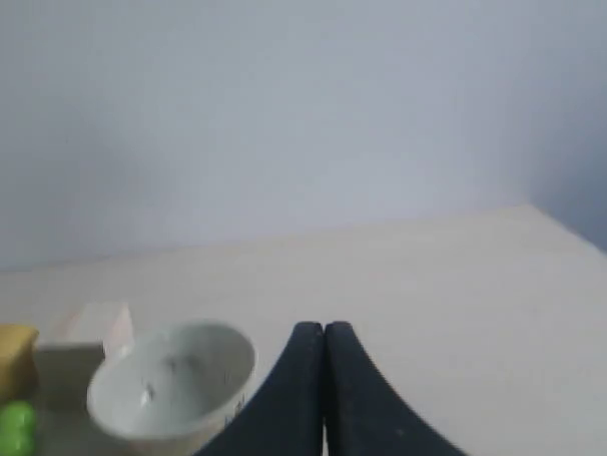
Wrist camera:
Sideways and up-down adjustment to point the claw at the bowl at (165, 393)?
12.8 centimeters left and 20.9 centimeters down.

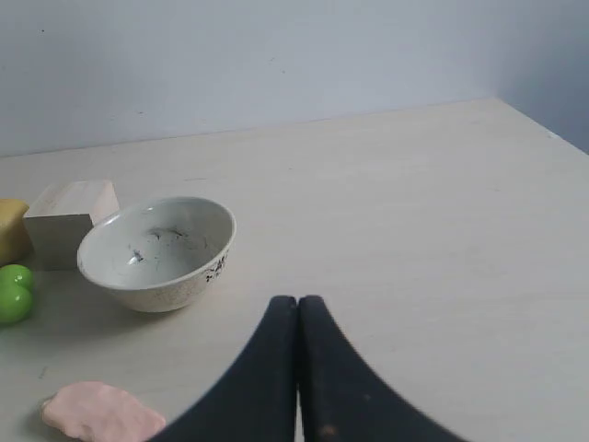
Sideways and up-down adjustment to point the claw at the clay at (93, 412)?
12.6 centimeters left and 15.1 centimeters down.

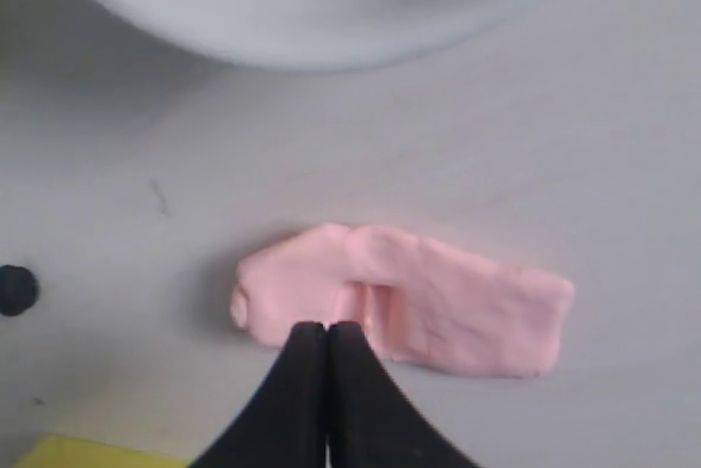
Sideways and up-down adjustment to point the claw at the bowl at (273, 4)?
1.0 centimeters left and 7.0 centimeters up.

